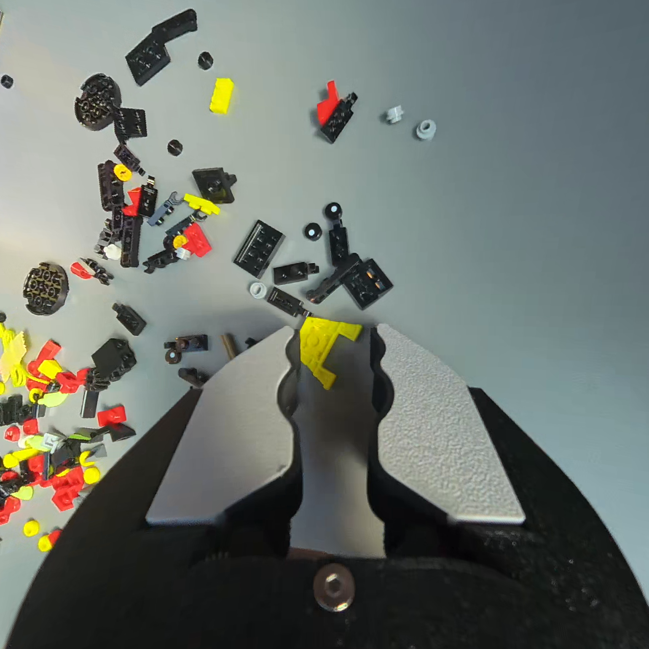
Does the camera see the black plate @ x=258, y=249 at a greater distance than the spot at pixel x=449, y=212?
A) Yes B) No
A
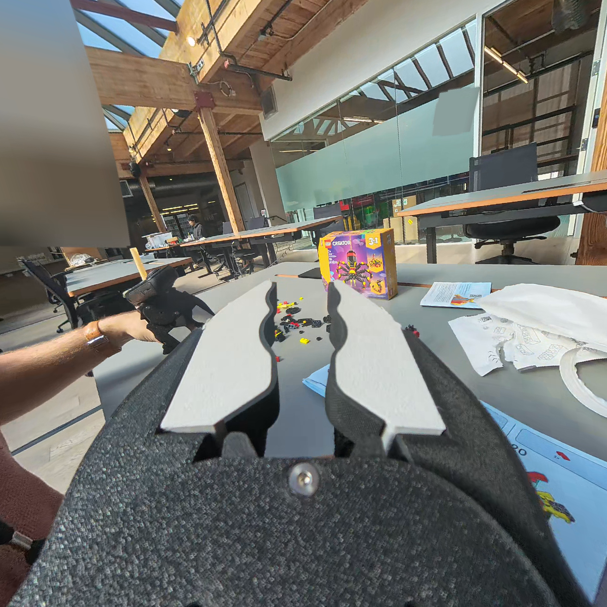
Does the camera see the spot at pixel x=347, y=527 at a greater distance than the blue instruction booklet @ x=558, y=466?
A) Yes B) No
B
